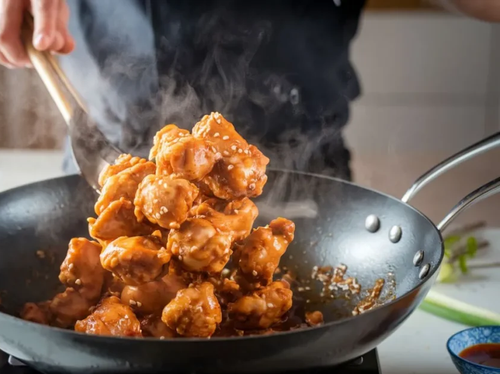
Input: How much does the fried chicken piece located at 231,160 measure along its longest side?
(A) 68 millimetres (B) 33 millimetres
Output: A
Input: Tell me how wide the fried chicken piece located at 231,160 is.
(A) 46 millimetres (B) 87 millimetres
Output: A
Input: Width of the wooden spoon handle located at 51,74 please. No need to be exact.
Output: 19 millimetres
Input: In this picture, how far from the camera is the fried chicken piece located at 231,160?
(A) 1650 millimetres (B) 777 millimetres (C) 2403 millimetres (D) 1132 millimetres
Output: B
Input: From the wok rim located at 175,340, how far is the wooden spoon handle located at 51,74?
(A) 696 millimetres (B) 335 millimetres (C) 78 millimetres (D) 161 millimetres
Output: B
